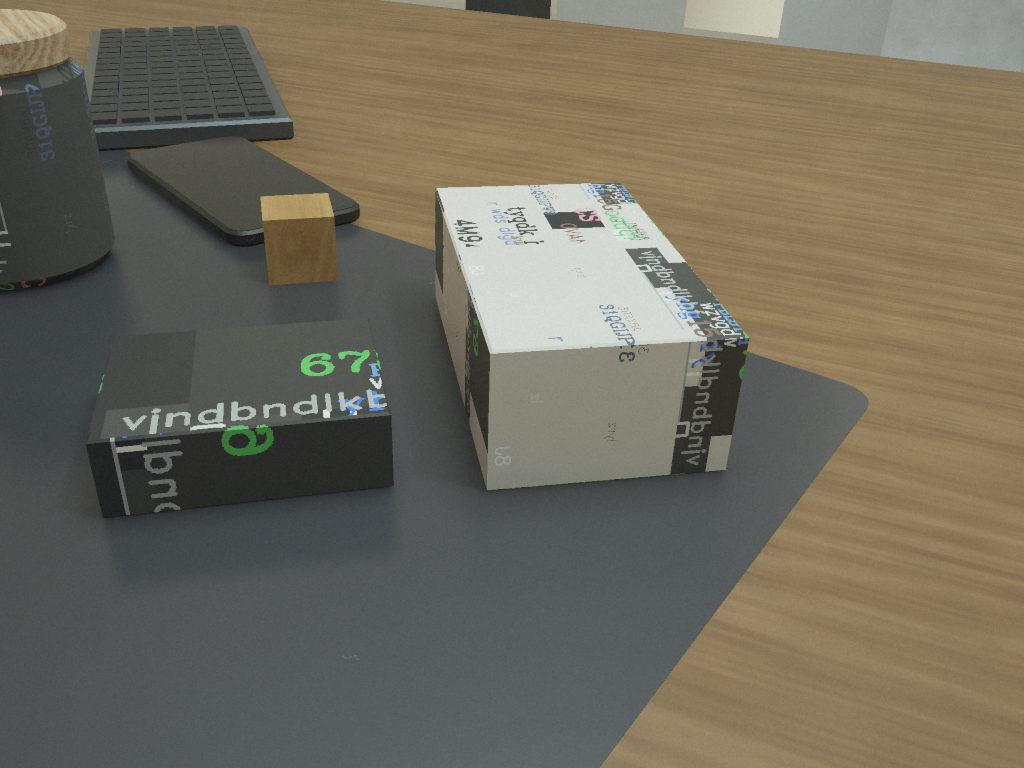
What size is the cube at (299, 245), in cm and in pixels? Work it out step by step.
Actual size ≈ 4.0 cm
Opposite edges: (296, 195), (302, 282)
Size in the image = √((302 - 296)² + (282 - 195)²) = 87 px
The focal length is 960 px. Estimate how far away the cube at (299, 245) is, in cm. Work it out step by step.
Depth = focal length × actual size / size in the image = 960 × 4.0 / 87 = 44.1 cm
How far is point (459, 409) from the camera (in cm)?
34.7
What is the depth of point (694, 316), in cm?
30.4
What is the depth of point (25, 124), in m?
0.386
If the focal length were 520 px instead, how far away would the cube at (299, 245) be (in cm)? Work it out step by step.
Depth = focal length × actual size / size in the image = 520 × 4.0 / 87 = 23.9 cm
